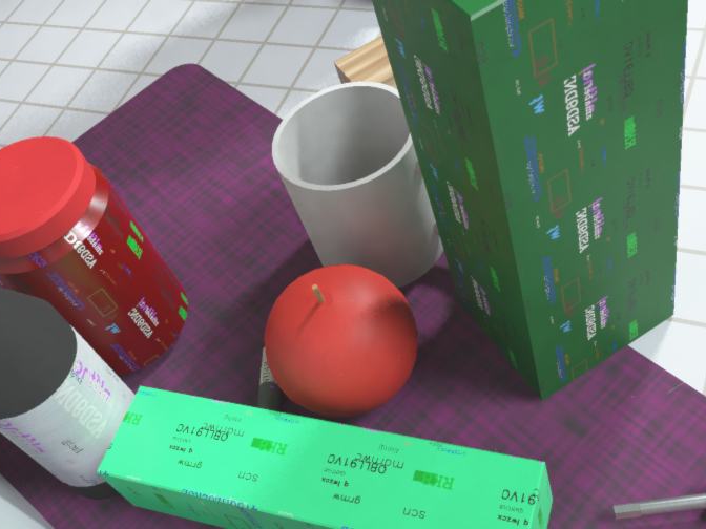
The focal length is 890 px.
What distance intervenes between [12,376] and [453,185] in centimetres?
18.2

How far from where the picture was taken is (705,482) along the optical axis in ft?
1.14

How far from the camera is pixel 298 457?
1.179ft

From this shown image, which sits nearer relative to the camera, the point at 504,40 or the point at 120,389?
the point at 504,40

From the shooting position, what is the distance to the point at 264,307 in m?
0.46

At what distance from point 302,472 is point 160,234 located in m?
0.21

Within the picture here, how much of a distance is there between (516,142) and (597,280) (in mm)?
99

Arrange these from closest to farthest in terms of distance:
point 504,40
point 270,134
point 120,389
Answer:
point 504,40
point 120,389
point 270,134

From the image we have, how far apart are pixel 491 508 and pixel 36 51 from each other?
0.51 meters

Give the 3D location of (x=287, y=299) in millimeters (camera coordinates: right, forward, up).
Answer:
(-28, 383, -15)

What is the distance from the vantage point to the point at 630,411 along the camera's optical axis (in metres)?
0.37

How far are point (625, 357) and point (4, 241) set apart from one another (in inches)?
10.65

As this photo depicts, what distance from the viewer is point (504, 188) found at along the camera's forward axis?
279 millimetres

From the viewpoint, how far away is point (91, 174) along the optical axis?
394 mm

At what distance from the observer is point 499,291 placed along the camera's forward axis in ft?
1.15

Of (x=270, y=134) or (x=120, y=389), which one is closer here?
(x=120, y=389)

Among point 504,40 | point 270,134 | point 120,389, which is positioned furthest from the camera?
point 270,134

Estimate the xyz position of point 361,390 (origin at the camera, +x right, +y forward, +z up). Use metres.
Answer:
(0.004, 0.370, -0.053)

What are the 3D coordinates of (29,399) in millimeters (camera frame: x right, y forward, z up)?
(-125, 349, -52)

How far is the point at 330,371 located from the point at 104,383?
99mm

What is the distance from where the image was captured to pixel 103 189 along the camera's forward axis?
0.40 meters

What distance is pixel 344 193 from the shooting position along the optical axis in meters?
0.39
